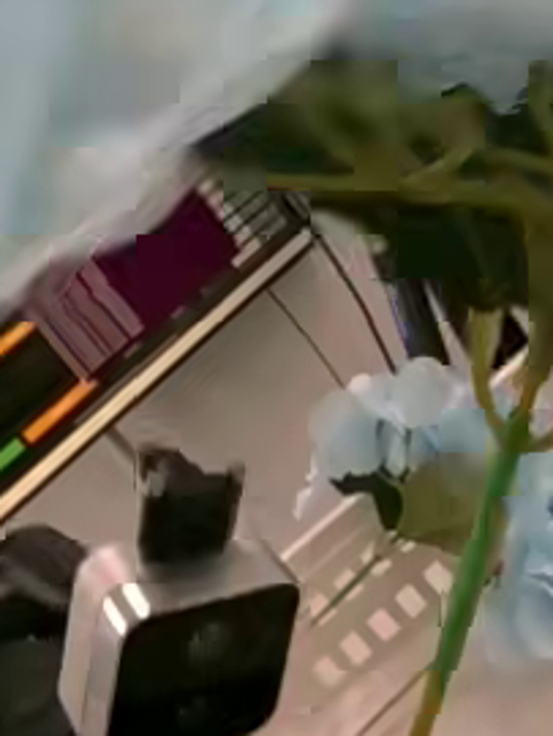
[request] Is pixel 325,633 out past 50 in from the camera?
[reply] Nope
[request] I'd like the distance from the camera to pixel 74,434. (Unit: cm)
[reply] 196.8 cm
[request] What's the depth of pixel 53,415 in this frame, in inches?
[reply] 75.9 in
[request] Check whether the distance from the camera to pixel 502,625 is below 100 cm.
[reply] Yep
